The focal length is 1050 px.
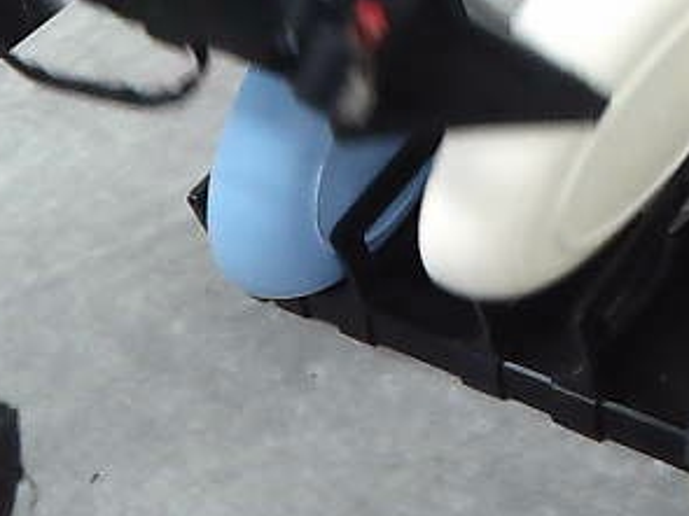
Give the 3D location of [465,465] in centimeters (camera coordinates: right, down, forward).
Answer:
(5.3, 9.1, 47.2)

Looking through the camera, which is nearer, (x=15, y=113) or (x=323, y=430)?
(x=323, y=430)

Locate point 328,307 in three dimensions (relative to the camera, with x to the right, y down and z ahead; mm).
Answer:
(-8, 25, 551)

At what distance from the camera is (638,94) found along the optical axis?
33.2cm

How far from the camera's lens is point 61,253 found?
2.301 ft

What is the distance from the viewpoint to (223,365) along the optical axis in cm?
57.2

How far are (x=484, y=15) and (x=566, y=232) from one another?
0.086 m

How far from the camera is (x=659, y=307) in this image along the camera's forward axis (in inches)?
18.78

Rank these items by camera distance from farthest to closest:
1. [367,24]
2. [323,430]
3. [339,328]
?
[339,328] > [323,430] > [367,24]

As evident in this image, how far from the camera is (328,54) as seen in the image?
11.89 inches

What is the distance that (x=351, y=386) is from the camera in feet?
1.727

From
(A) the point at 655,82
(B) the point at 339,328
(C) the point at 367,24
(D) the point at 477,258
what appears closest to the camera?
(C) the point at 367,24

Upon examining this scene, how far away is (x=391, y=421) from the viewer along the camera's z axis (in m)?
0.504

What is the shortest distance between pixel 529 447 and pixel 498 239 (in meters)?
0.150

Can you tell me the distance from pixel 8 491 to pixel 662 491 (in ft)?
1.166

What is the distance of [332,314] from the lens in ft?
1.805

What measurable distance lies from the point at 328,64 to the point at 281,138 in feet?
0.434

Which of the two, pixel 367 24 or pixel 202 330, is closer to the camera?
pixel 367 24

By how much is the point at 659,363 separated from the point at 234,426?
209mm

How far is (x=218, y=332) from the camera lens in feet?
1.939

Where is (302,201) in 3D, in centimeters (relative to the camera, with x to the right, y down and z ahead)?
(-1.8, -2.5, 46.2)

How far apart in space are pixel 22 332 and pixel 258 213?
268 millimetres

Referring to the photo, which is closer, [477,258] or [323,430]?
[477,258]
